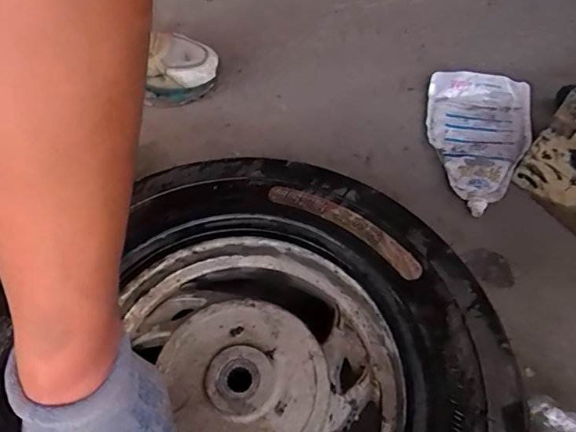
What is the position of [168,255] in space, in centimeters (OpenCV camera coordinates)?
(-10.3, 3.4, 40.7)

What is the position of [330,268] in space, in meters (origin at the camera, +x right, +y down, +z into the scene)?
(0.035, 0.044, 0.402)

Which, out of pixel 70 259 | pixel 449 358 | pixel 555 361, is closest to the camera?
pixel 70 259

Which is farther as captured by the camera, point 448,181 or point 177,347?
point 448,181

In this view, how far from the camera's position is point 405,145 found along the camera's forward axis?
55.6cm

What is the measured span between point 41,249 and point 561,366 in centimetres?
41.3

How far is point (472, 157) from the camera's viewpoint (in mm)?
531

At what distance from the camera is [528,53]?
61.0 cm

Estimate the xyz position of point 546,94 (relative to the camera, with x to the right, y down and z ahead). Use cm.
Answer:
(29.6, -14.0, 57.0)

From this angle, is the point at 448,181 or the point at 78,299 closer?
the point at 78,299

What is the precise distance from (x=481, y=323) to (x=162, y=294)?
0.256 metres

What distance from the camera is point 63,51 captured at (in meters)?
0.155

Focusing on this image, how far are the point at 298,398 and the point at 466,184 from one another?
29.7cm

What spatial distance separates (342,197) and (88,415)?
252 millimetres

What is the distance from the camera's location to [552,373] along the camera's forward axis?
413 mm

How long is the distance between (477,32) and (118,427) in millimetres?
616

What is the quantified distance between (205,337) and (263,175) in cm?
14.6

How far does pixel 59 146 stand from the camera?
17.6 cm

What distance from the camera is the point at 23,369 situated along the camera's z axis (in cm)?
22.9

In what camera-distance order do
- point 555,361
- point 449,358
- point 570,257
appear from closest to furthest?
point 449,358, point 555,361, point 570,257

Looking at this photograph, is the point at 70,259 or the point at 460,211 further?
the point at 460,211

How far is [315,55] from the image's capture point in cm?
66.5

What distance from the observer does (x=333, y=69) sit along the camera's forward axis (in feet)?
2.121
